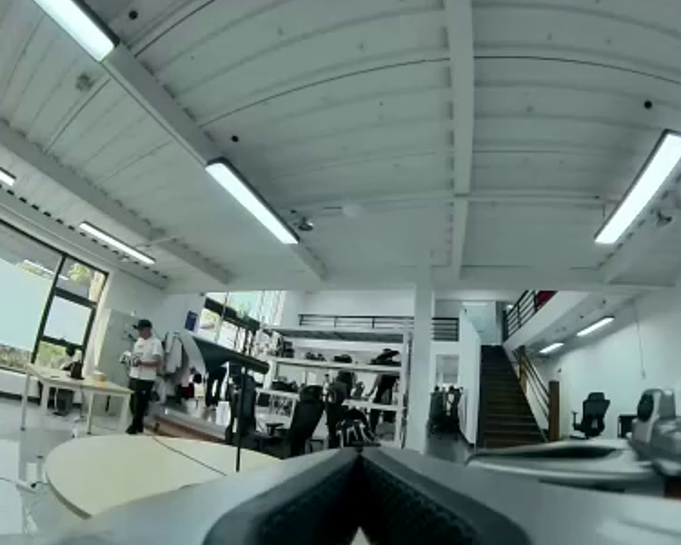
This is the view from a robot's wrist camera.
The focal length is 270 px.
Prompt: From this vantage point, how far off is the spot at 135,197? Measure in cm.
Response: Approximately 240.0 centimetres.

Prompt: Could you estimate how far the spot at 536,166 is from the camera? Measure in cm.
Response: Approximately 160.9 centimetres.

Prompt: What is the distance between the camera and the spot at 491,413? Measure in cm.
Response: Approximately 395.3 centimetres.

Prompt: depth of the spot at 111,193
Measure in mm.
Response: Approximately 2336 millimetres.

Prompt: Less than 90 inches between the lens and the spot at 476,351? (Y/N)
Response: N.

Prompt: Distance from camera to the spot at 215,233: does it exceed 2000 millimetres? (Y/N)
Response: Y.

